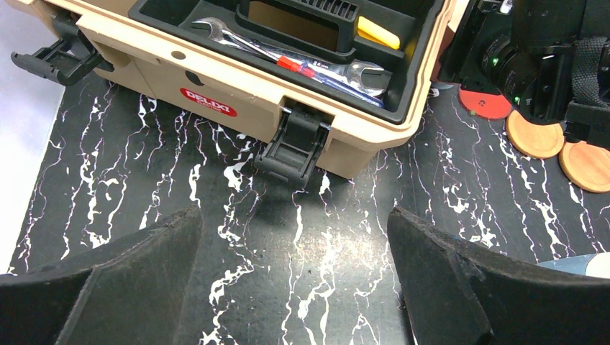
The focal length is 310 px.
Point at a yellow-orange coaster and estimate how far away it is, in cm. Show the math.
Location: (536, 139)
Endpoints: (506, 128), (562, 145)
Size in pixels = √((562 - 506)² + (145 - 128)²) = 59 px
Actual size ≈ 8.9 cm
Depth = focal length × actual size / size in pixels = 310 × 8.9 / 59 = 46.8 cm
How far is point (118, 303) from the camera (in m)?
0.08
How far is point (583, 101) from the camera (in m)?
0.22
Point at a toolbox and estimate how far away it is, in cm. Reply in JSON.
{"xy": [138, 41], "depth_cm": 28.4}
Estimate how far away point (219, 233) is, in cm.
39.8
